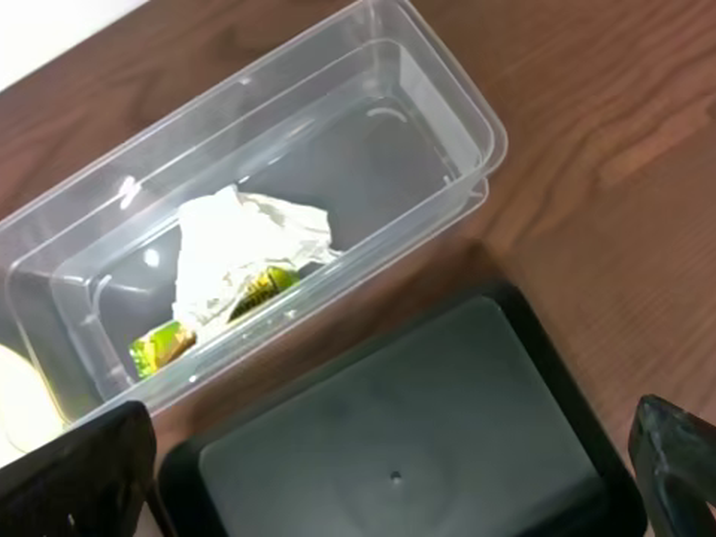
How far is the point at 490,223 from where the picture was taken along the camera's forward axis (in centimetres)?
36.2

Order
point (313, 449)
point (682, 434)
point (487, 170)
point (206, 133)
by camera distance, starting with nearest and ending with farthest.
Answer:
point (682, 434) < point (487, 170) < point (206, 133) < point (313, 449)

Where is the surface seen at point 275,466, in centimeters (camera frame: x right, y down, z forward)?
(-5.9, 14.1, 34.9)

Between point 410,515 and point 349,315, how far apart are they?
146mm

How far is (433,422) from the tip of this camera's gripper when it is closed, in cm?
26.2

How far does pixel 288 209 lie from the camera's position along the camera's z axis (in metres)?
0.364

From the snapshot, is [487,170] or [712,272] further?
[712,272]

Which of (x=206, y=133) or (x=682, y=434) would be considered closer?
(x=682, y=434)

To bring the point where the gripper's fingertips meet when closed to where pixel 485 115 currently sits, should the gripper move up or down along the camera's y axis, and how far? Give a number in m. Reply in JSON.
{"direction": "up", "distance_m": 0.120}

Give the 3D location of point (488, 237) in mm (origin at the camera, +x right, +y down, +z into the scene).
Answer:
(98, -23, 360)

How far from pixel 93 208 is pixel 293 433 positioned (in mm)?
203

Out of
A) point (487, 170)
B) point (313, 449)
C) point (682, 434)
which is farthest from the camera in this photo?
point (313, 449)

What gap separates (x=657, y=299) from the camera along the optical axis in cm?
33.9

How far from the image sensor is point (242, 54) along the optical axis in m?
0.409

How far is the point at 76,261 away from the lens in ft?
1.181

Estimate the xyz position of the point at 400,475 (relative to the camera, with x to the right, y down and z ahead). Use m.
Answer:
(0.030, 0.145, 0.338)

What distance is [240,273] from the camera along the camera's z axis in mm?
349

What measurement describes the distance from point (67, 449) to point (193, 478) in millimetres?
308

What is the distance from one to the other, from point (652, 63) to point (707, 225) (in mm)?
136

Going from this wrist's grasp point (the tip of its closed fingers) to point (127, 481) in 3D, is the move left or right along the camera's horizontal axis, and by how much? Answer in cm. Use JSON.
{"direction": "left", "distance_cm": 4.8}

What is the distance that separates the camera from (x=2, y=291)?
1.034 feet

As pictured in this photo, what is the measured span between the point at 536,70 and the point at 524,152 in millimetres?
70

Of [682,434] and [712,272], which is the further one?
[712,272]

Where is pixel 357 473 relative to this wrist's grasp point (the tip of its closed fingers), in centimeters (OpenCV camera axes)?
(-0.5, 11.0, 24.7)

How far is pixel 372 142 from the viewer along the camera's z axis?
0.379 meters

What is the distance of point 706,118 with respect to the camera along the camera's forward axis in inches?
13.99

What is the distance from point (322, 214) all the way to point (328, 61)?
10.6cm
